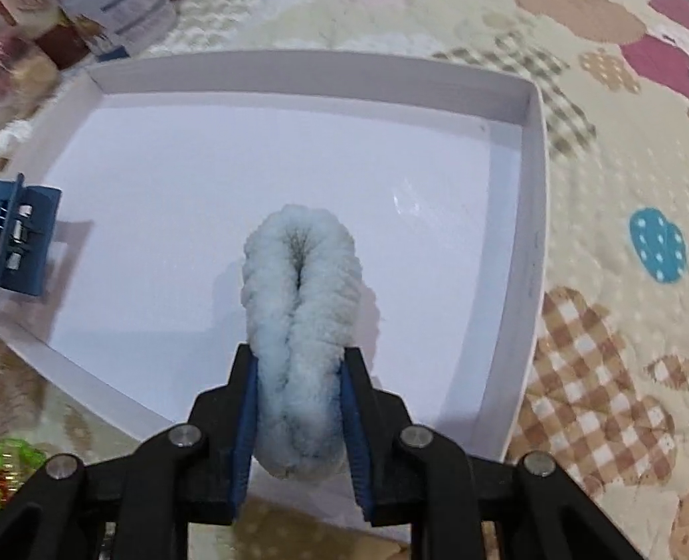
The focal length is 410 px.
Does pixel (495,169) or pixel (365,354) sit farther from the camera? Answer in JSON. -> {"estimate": "pixel (495,169)"}
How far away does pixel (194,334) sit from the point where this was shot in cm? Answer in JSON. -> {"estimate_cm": 17.7}
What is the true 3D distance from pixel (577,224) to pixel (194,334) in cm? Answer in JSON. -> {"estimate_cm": 19.0}
